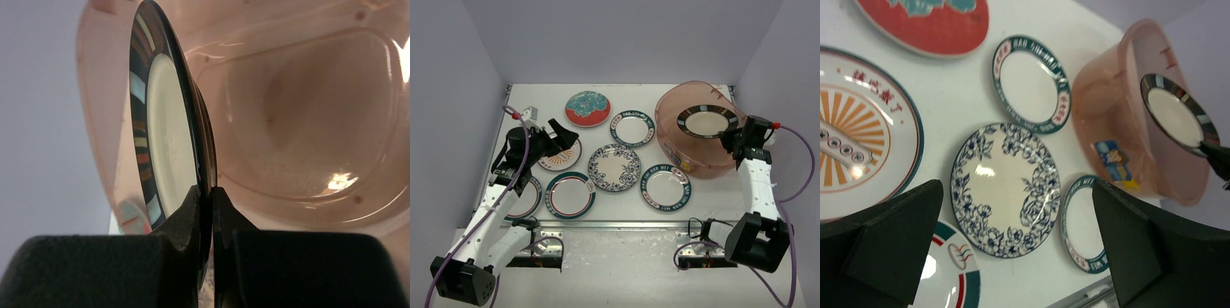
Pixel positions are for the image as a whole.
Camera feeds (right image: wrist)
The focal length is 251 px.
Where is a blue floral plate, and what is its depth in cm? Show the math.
Position in the image: (1006, 186)
Edges: (1005, 122), (1005, 258)
Apparent size = 258 - 122 = 136 px
Physical size ≈ 21.5 cm
Distance from the camera = focal length · physical size / apparent size = 251 · 21.5 / 136 = 39.7 cm
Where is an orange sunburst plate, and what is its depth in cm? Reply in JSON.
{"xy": [858, 135], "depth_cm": 29.9}
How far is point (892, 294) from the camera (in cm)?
9.5
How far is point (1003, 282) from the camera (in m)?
0.387
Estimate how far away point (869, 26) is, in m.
0.331
